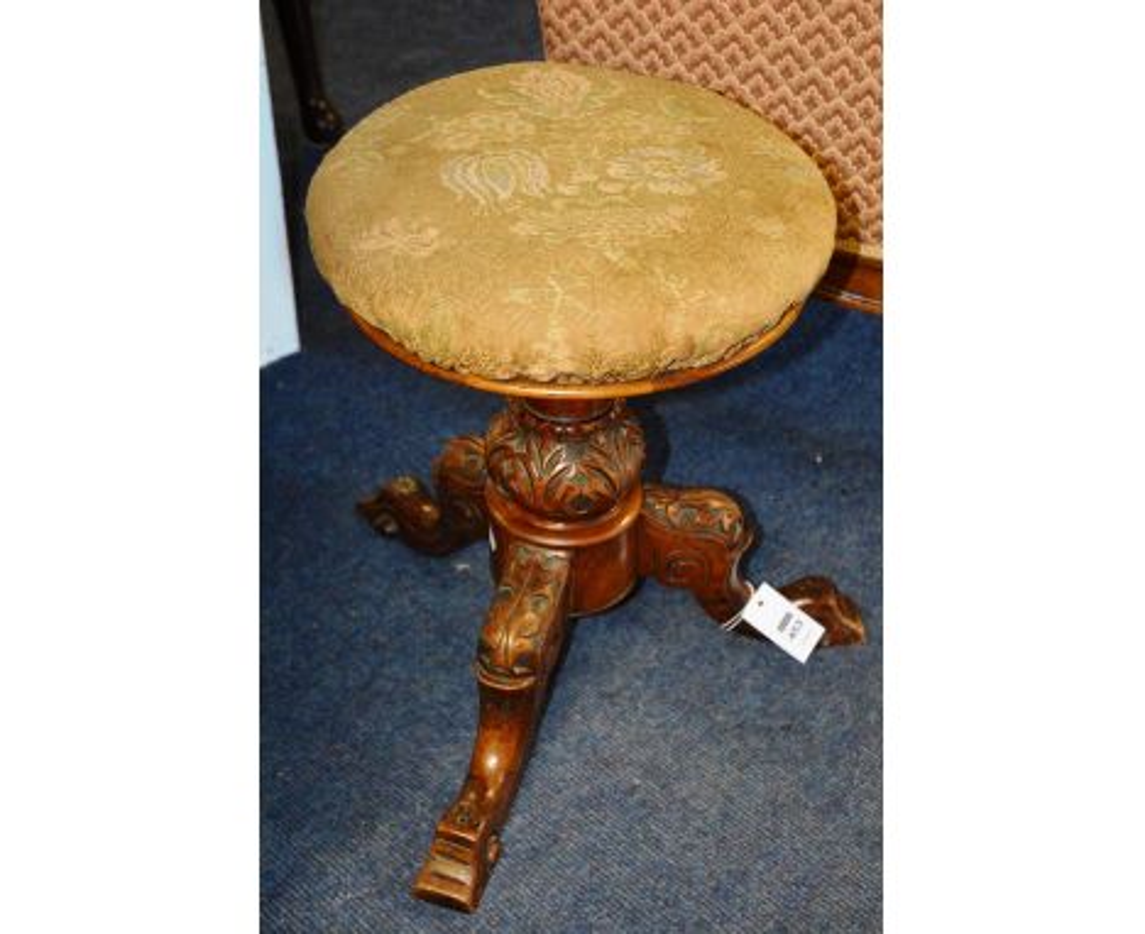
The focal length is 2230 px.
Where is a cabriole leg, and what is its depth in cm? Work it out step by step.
Pixel: (715, 556)
Edge pixels: (642, 512), (864, 639)
Size in pixels = sqrt((864 - 642)^2 + (639 - 512)^2) = 256 px
Actual size ≈ 18.6 cm
Depth = focal length * actual size / size in pixels = 2230 * 18.6 / 256 = 162.0 cm
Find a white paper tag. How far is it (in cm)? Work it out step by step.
Pixel: (781, 622)
Edge pixels: (752, 597), (813, 646)
Size in pixels = sqrt((813 - 752)^2 + (646 - 597)^2) = 78 px
Actual size ≈ 5.7 cm
Depth = focal length * actual size / size in pixels = 2230 * 5.7 / 78 = 163.0 cm
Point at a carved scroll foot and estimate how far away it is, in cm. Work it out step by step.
Pixel: (502, 720)
Edge pixels: (448, 905), (546, 548)
Size in pixels = sqrt((546 - 448)^2 + (905 - 548)^2) = 370 px
Actual size ≈ 25.0 cm
Depth = focal length * actual size / size in pixels = 2230 * 25.0 / 370 = 150.7 cm
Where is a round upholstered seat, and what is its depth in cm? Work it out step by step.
Pixel: (571, 223)
Edge pixels: (307, 213), (830, 233)
Size in pixels = sqrt((830 - 307)^2 + (233 - 213)^2) = 523 px
Actual size ≈ 32.0 cm
Depth = focal length * actual size / size in pixels = 2230 * 32.0 / 523 = 136.4 cm
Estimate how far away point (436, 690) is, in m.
1.628
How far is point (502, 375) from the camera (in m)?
1.336
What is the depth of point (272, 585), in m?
1.722
